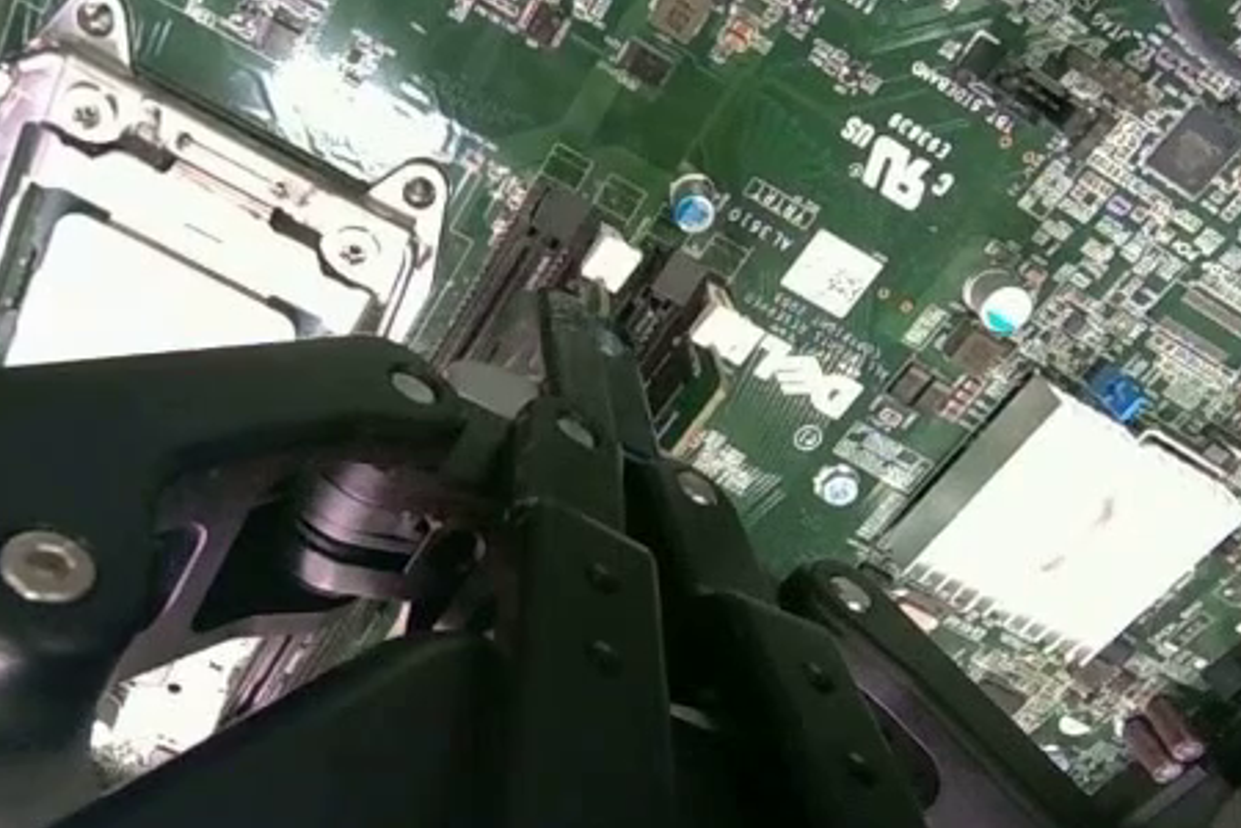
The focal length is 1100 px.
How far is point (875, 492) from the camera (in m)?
0.203
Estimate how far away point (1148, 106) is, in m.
0.164
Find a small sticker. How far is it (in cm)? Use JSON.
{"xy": [834, 274], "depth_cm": 18.2}
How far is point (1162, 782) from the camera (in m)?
0.223
